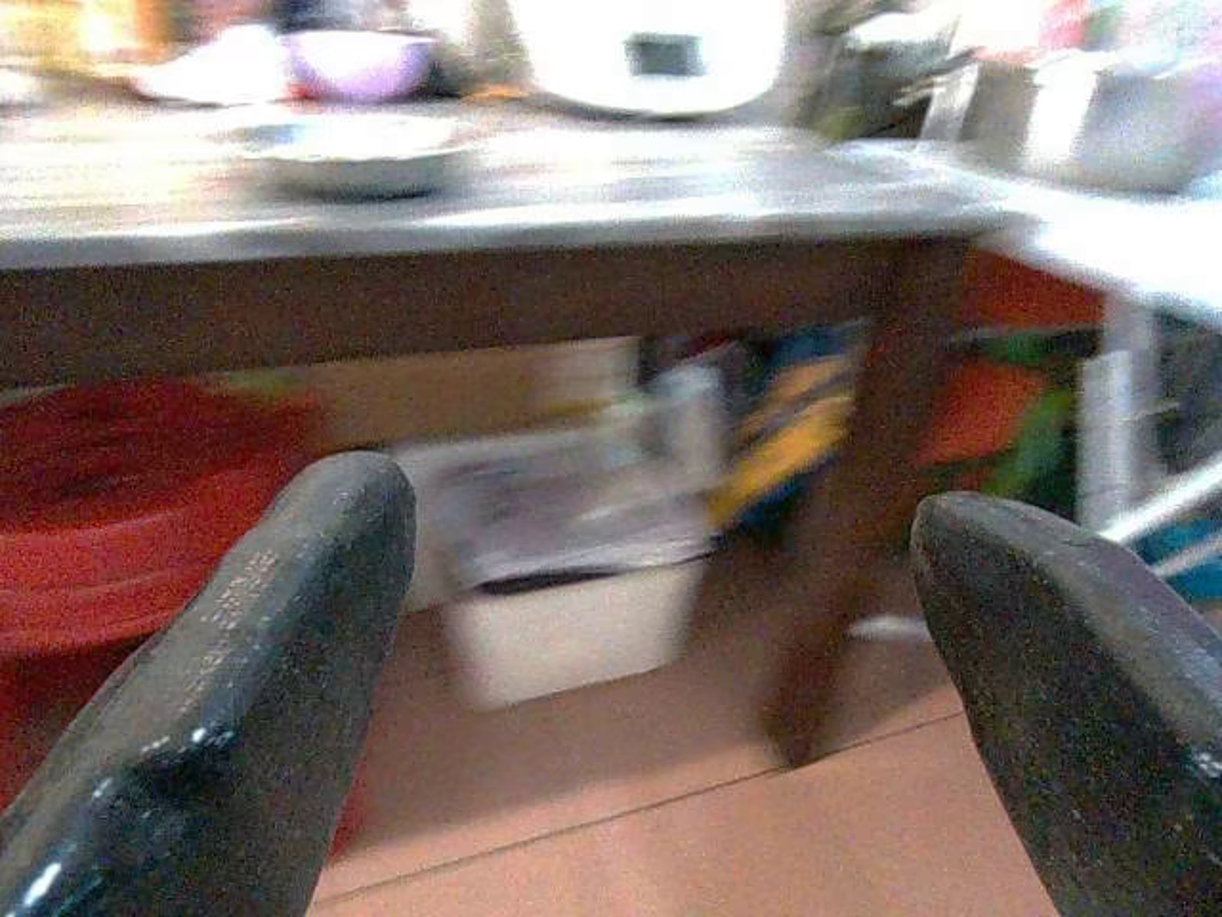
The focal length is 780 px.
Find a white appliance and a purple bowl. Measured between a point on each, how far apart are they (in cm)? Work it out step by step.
White appliance: at (659, 58), depth ≈ 87.0 cm
Purple bowl: at (337, 65), depth ≈ 84.7 cm
Offset in the image plane ≈ 35.7 cm
Depth offset = 87.0 − 84.7 = 2.3 cm
Distance = √(offset in the image plane² + depth offset²) = √(35.7² + 2.3²) = 35.8 cm
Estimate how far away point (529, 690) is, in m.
1.053
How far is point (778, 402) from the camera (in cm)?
105.5
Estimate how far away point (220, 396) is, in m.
0.820
